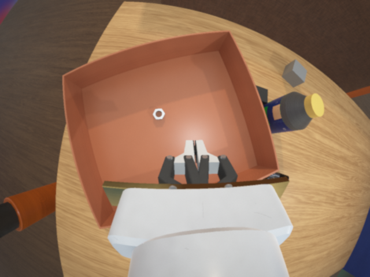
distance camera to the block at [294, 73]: 24.3 cm
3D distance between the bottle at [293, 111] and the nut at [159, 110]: 19.5 cm
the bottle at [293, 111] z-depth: 17.0 cm
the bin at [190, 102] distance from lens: 25.0 cm
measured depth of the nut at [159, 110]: 24.0 cm
